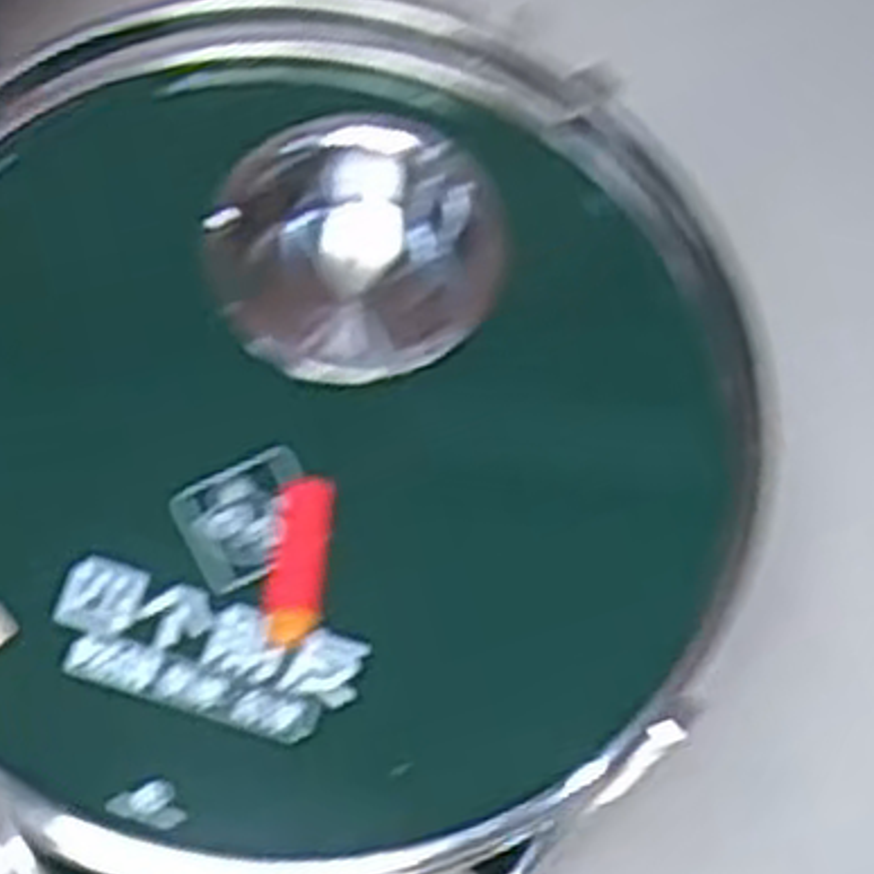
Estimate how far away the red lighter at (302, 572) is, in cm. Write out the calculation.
Edge pixels: (310, 475), (286, 648)
Real span ≈ 8.0 cm
Span in the image = √((310 − 286)² + (648 − 475)²) = 175 px
Focal length ≈ 1680 px
Distance = focal length × real span / span in the image = 1680 × 8.0 / 175 = 76.8 cm
